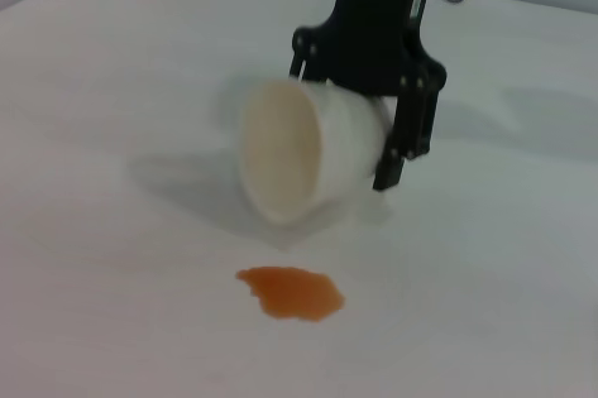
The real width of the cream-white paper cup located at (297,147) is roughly 7.9 centimetres.
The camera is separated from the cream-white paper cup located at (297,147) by 41.6 centimetres.
